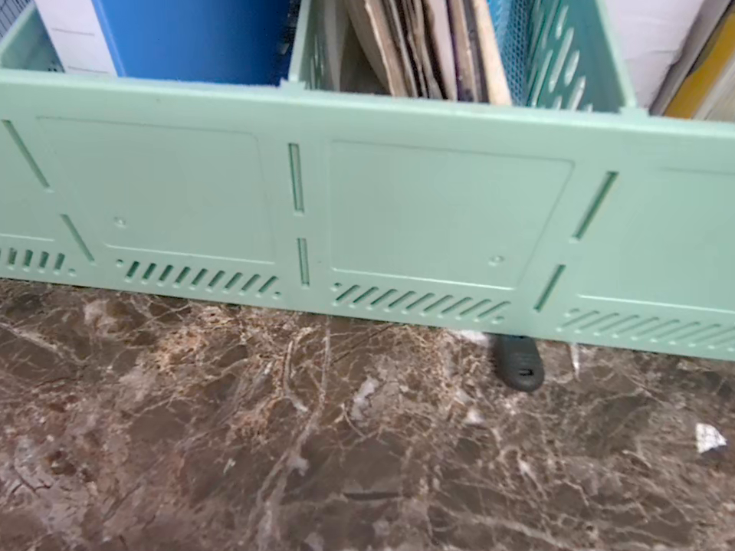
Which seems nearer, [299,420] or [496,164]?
[496,164]

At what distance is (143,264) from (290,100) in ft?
0.299

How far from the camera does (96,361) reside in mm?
181

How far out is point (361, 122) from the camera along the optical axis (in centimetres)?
12.6

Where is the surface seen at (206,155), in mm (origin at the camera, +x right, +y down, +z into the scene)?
(-44, -30, 138)

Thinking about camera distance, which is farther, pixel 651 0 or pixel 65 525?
pixel 651 0

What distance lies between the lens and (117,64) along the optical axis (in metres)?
0.133

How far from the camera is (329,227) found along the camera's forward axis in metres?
0.157

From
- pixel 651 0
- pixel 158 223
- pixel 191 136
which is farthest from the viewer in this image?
pixel 651 0

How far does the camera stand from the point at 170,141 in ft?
0.443

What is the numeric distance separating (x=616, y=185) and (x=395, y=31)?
6.7cm

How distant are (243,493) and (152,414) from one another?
4.2 centimetres

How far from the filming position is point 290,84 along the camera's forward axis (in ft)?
0.412

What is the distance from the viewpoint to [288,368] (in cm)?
18.3

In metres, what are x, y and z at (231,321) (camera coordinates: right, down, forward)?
(-0.053, 0.017, 0.192)

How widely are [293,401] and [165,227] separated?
0.070 meters

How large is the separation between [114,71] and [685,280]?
0.173m

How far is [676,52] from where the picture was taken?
0.639ft

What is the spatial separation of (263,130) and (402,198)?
0.041m

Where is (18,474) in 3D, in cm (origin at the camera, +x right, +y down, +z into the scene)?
(-11.5, 6.1, 15.8)

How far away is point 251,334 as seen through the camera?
0.622 ft

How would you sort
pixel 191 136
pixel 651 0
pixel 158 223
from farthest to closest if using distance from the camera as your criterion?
pixel 651 0
pixel 158 223
pixel 191 136
